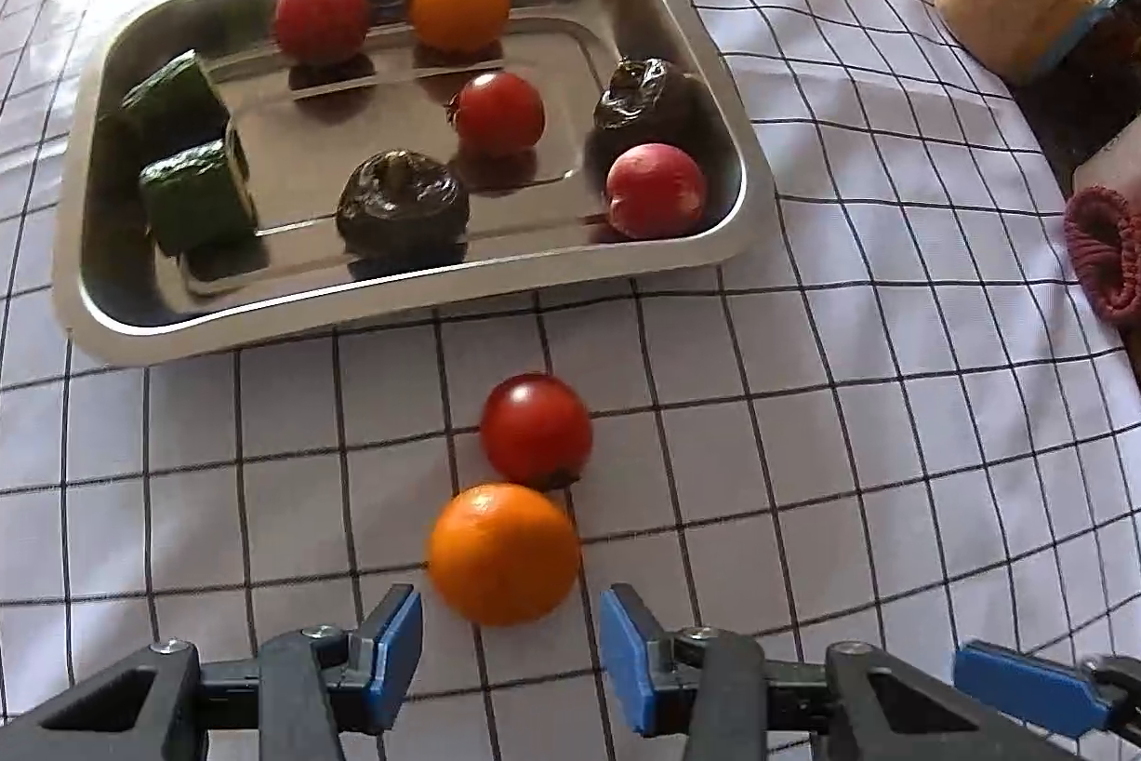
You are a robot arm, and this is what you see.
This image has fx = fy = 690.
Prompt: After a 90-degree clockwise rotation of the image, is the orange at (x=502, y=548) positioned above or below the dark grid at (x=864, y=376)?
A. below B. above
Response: B

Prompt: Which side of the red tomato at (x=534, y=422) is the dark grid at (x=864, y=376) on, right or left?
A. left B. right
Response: B

